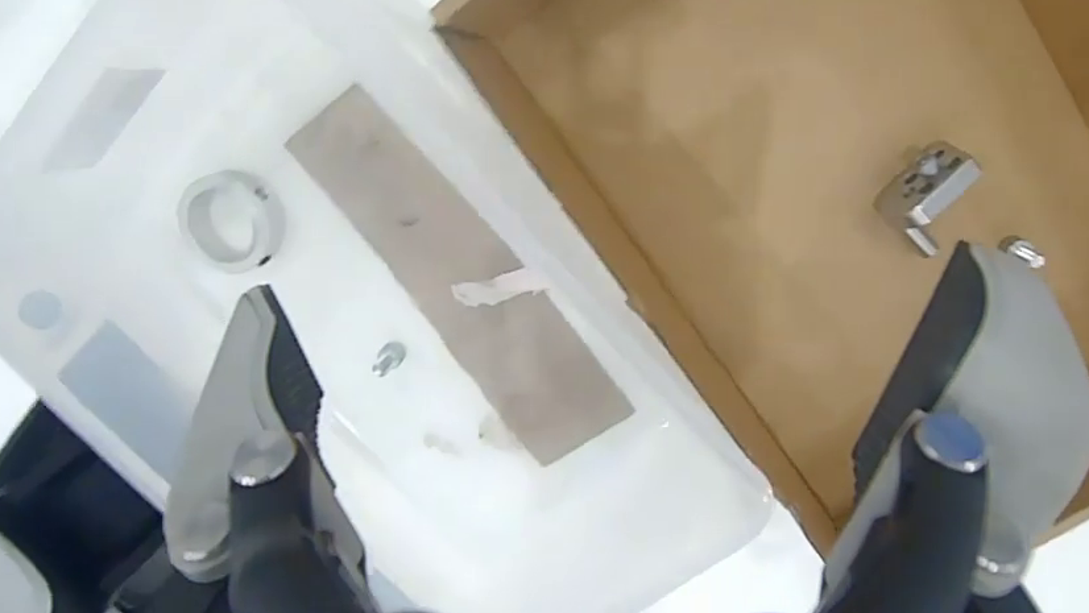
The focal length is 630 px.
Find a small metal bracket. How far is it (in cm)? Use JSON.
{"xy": [928, 193], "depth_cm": 26.8}
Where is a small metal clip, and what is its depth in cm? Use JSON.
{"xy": [388, 359], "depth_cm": 33.2}
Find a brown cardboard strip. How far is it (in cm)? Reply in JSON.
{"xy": [454, 270], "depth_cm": 31.7}
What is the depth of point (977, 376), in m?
0.085
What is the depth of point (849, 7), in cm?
27.1
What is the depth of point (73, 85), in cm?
21.3
